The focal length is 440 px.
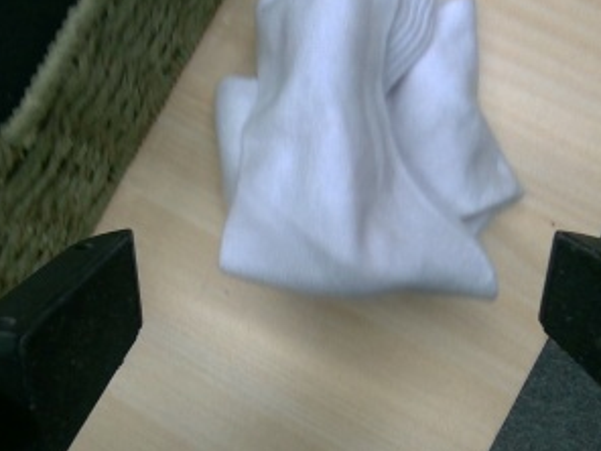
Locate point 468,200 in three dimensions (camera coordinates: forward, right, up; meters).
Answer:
(0.165, 0.063, 0.010)

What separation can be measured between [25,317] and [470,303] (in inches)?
6.36

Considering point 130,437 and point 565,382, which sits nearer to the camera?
point 130,437

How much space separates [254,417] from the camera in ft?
0.608

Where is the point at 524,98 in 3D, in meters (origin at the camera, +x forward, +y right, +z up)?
(0.180, 0.092, 0.052)

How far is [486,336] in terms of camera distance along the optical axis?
7.05 inches

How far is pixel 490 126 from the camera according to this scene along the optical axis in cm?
18.0

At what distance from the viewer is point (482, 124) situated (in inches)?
6.66

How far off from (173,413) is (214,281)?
5.9cm

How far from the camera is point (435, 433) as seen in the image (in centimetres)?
17.9

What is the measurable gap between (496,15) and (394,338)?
0.461 feet

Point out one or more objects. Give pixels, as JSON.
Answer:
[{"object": "crumpled white sock", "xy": [368, 147]}]

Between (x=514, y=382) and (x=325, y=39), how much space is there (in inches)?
5.91

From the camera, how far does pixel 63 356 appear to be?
6.6 cm

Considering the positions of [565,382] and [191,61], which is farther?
[565,382]

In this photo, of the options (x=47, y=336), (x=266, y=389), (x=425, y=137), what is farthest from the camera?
(x=266, y=389)

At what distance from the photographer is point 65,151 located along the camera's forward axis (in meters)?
0.146

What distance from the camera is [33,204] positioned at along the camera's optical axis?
0.144 m
